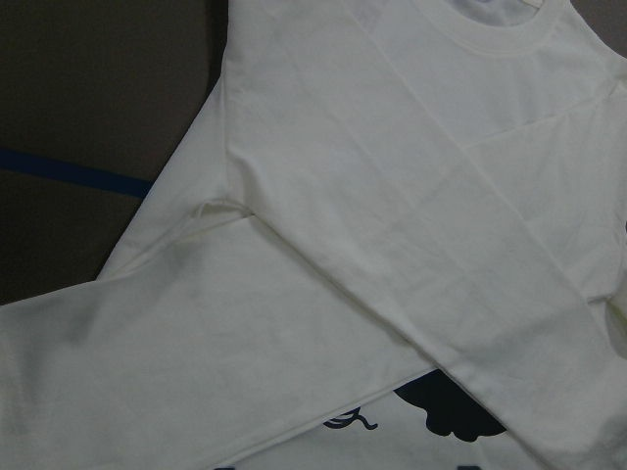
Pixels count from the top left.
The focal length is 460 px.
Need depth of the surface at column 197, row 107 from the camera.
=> 264 mm
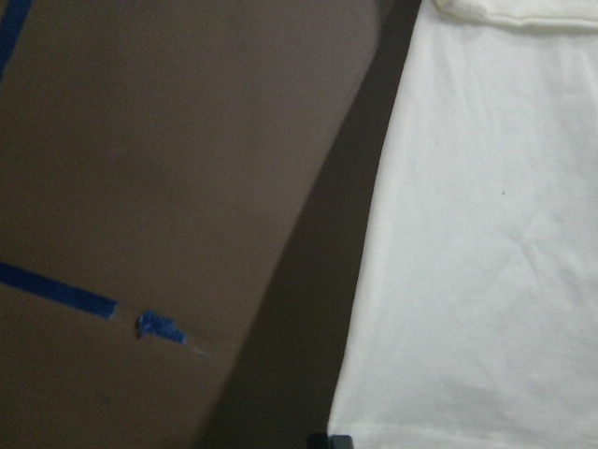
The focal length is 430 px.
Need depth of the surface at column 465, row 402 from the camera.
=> 250 mm
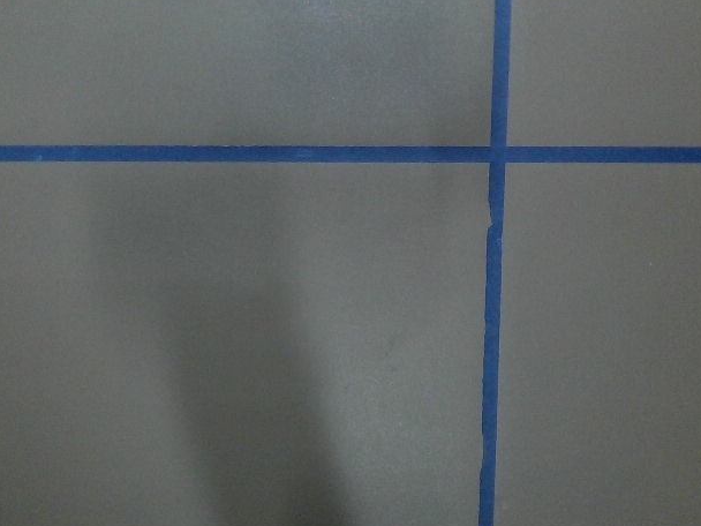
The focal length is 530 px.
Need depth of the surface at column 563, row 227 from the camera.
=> 336 mm
